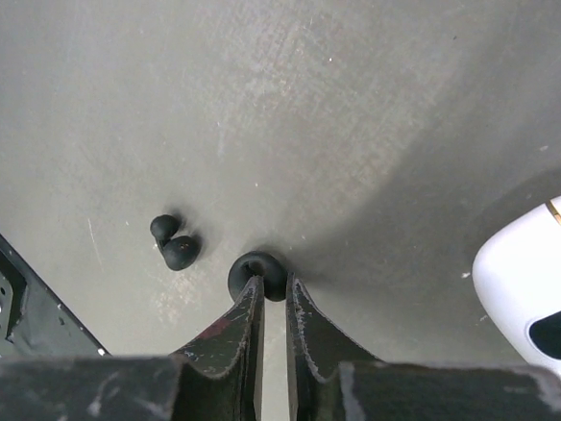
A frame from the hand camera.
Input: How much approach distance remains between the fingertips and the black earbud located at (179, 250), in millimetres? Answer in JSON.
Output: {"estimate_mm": 21}
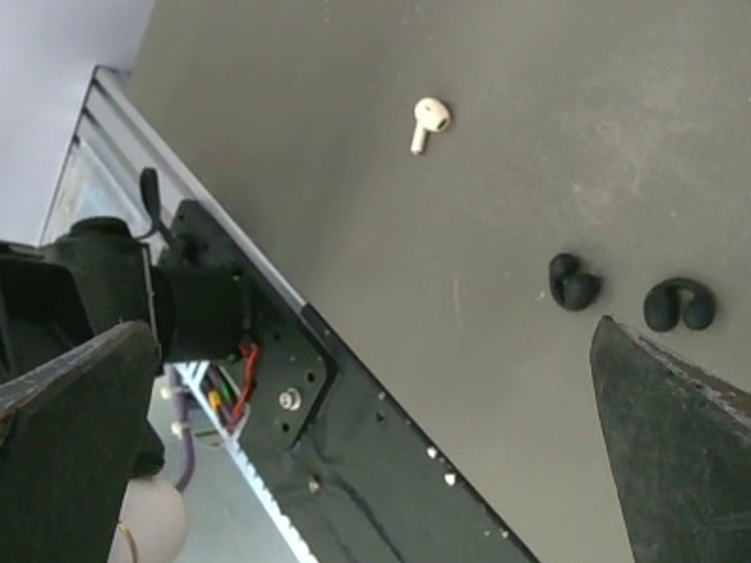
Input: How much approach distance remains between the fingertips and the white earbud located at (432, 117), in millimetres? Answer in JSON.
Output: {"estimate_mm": 214}
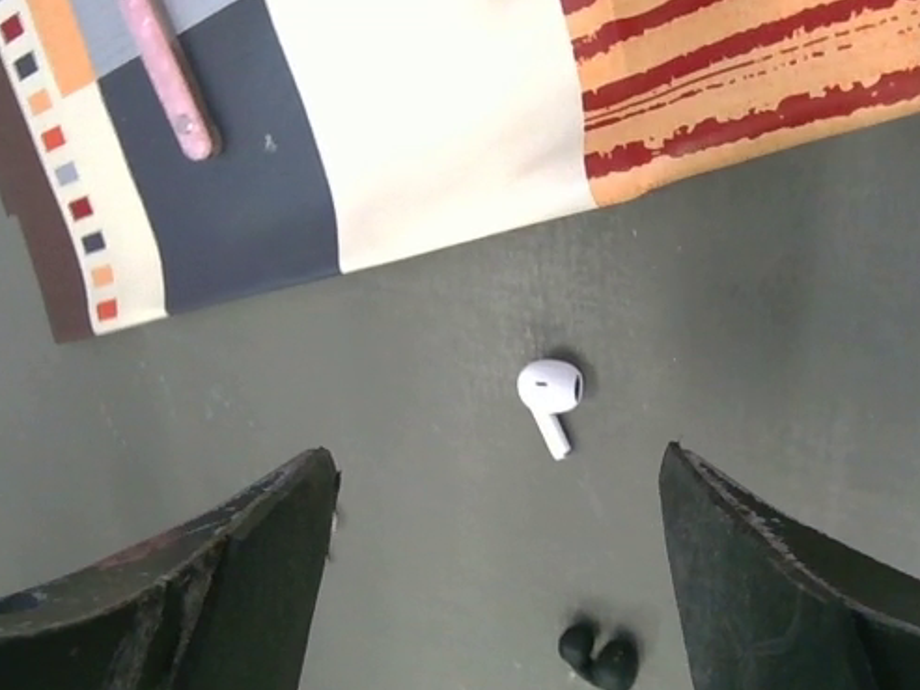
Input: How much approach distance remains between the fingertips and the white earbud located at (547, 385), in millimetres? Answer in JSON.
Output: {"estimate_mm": 48}
